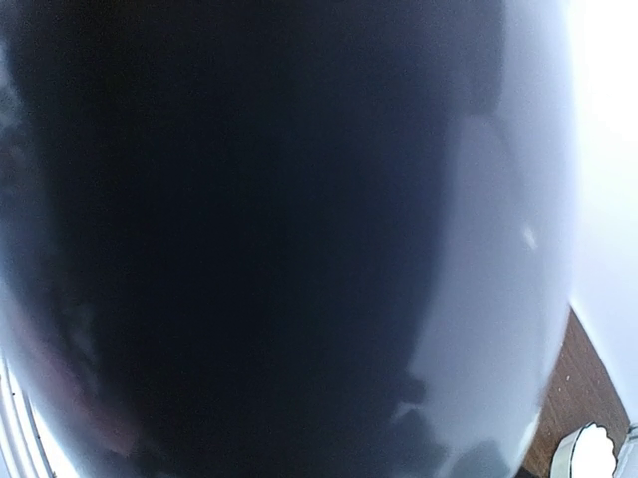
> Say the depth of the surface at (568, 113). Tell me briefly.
It's about 25.1 inches away.
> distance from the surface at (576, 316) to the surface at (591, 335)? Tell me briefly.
~2.5 inches
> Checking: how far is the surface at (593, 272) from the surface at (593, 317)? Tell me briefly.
approx 3.6 inches
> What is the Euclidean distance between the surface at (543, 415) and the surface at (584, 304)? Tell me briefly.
~10.5 inches
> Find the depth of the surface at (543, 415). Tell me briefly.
Estimated at 14.0 inches.
